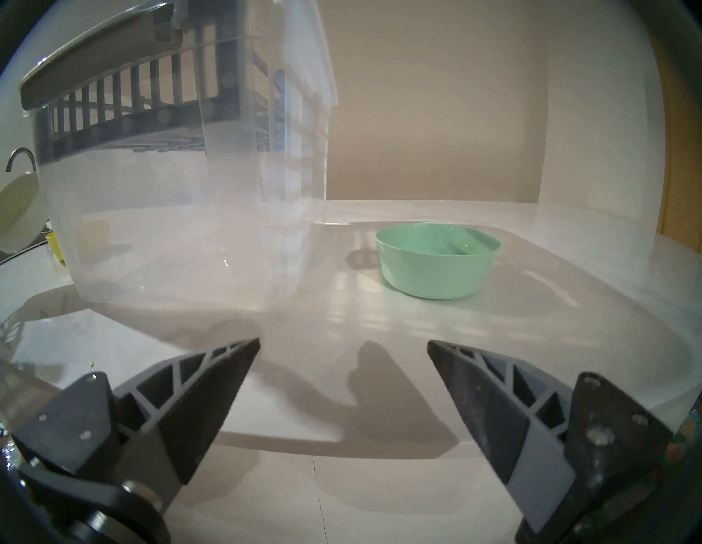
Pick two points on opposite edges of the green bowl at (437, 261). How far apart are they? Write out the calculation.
True span ≈ 10.0 cm
Opposite edges: (379, 261), (494, 261)
Span in pixels = 494 − 379 = 115 px
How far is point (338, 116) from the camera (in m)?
1.041
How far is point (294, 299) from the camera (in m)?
0.239
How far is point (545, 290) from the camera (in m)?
0.246
